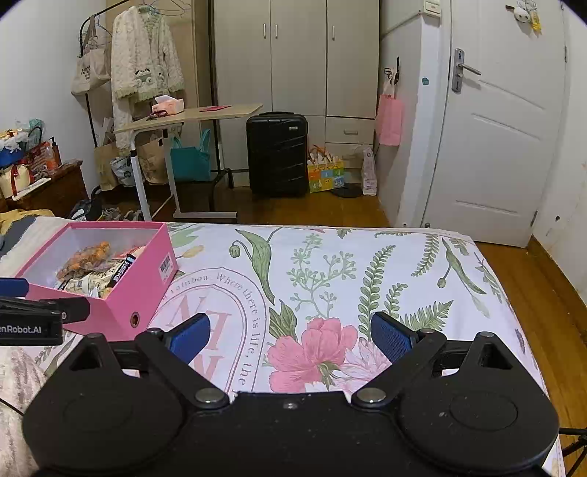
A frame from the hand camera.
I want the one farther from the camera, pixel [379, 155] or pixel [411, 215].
pixel [379, 155]
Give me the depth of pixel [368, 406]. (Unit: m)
0.05
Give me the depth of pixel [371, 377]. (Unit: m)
0.32
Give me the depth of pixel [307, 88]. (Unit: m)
1.52
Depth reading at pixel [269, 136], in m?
1.50
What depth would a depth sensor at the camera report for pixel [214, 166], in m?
1.72
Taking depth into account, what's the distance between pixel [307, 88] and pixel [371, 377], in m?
1.71
